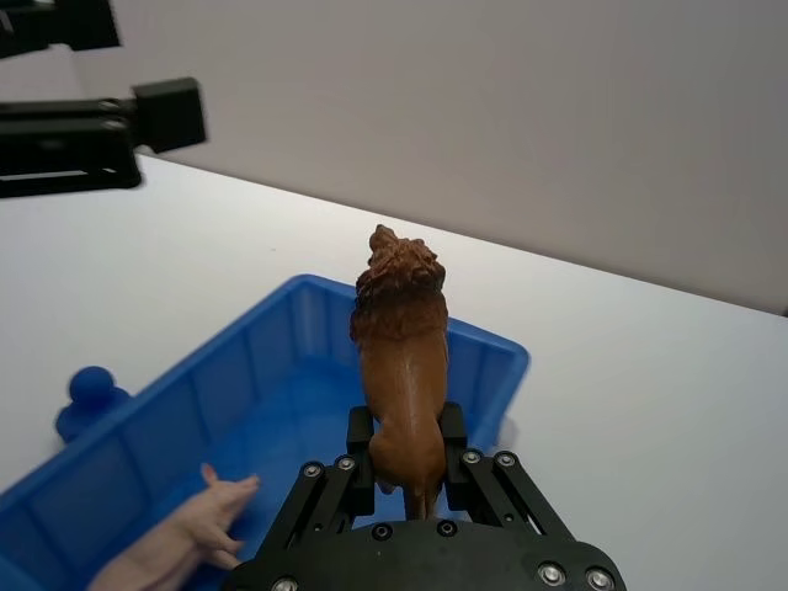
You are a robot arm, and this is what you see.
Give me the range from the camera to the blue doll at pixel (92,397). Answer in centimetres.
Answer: 30.7 centimetres
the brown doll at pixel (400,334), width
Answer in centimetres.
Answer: 2.9 centimetres
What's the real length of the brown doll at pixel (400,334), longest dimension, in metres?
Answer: 0.080 metres
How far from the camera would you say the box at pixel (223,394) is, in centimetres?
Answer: 30.6 centimetres
